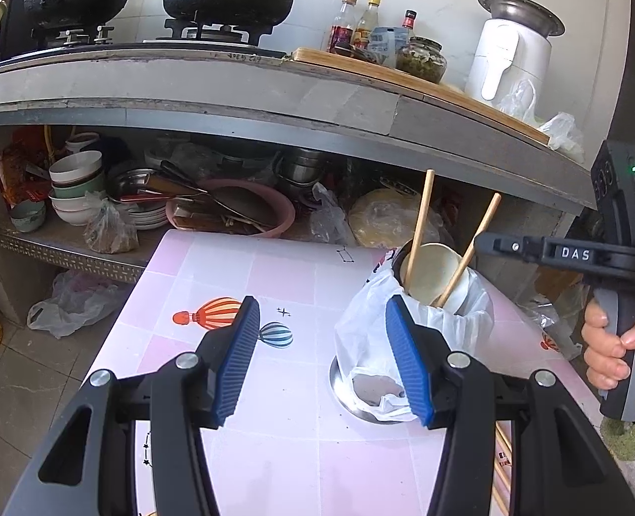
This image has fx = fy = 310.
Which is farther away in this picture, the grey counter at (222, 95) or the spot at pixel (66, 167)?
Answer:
The spot at pixel (66, 167).
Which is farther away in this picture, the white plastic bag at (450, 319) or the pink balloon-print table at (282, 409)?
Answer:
The pink balloon-print table.
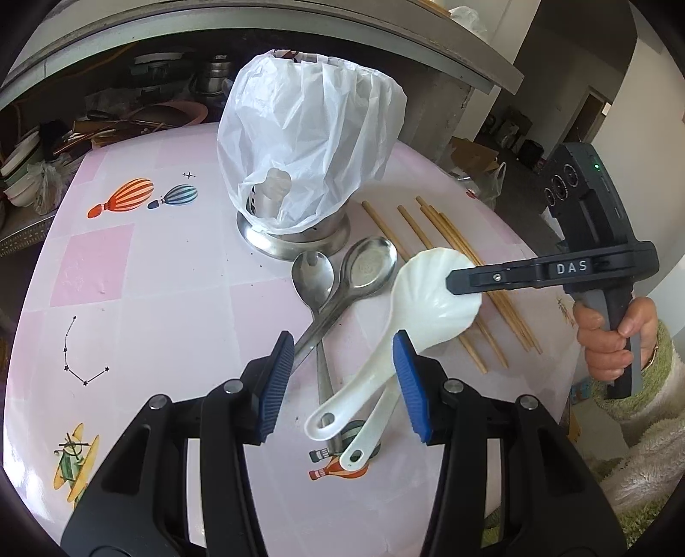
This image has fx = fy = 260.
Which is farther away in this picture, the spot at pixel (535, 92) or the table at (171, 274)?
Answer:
The spot at pixel (535, 92).
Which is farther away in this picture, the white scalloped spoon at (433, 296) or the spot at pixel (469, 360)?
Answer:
The spot at pixel (469, 360).
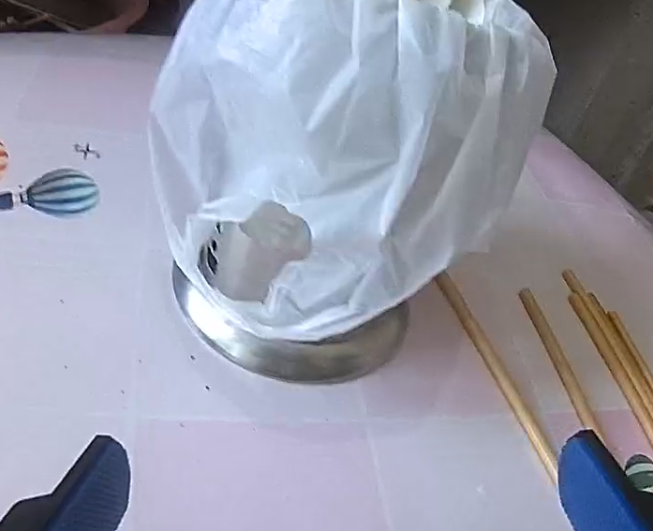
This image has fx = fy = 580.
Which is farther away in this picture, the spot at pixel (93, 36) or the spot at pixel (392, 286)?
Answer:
The spot at pixel (93, 36).
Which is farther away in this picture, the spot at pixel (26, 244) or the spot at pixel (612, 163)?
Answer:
The spot at pixel (612, 163).
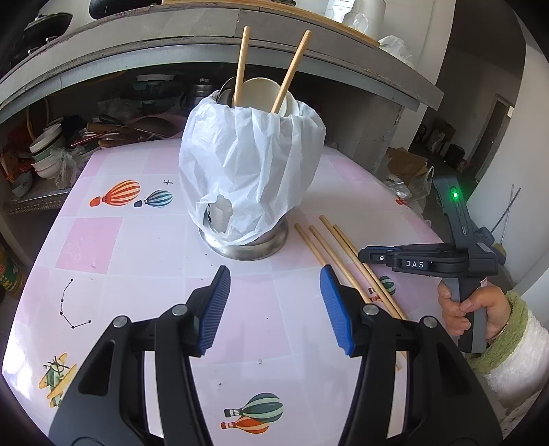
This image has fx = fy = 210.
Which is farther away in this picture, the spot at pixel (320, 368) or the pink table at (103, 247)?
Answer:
The pink table at (103, 247).
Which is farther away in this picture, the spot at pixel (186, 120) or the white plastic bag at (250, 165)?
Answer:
The spot at pixel (186, 120).
